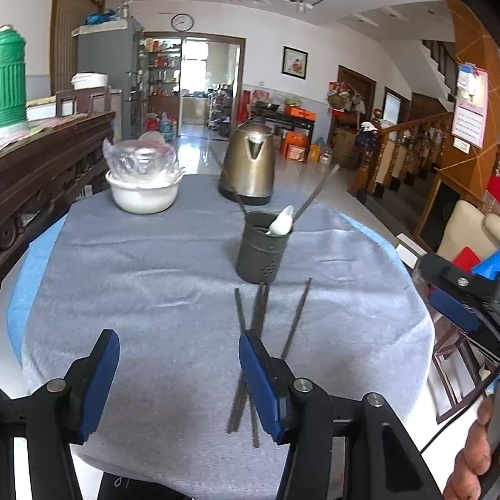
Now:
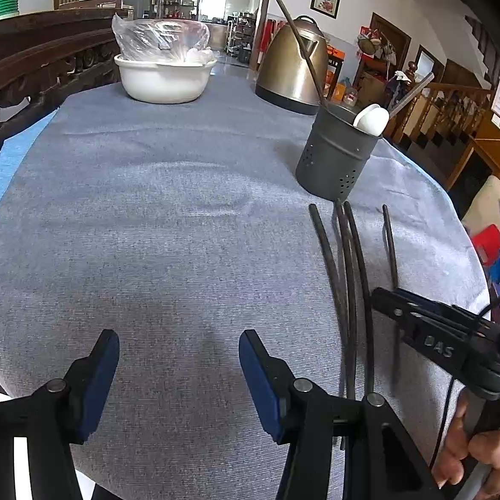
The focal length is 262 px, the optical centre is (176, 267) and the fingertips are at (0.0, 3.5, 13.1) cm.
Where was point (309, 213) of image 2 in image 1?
[236, 298]
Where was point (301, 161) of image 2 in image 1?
[238, 258]
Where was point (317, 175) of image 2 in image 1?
[247, 268]
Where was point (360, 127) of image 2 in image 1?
[271, 234]
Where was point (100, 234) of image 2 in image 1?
[106, 319]
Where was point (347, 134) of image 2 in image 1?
[264, 239]
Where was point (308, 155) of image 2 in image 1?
[240, 255]
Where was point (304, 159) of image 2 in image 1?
[239, 257]
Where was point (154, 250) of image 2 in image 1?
[137, 328]
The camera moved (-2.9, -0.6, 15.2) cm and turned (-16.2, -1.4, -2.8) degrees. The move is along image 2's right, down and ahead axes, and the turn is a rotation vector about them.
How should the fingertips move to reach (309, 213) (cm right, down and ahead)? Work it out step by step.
In image 1: (236, 298)
Lens distortion: too large to triangulate
Depth ≈ 24.5 cm
Right of the camera ≈ 13.9 cm
Down from the camera ≈ -5.7 cm
From the fingertips = (right, down, depth) - fingertips = (13.9, -5.7, 24.5) - (0.0, 3.5, 13.1) = (13.9, -9.2, 11.4) cm
Between the fingers? no
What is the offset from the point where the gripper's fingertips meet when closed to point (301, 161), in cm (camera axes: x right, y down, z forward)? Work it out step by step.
In image 1: (238, 258)
Lens distortion: too large to triangulate
Depth ≈ 26.4 cm
Right of the camera ≈ 14.7 cm
Down from the camera ≈ -12.5 cm
From the fingertips = (right, down, depth) - fingertips = (14.7, -12.5, 26.4) - (0.0, 3.5, 13.1) = (14.7, -16.0, 13.3) cm
Between the fingers? no
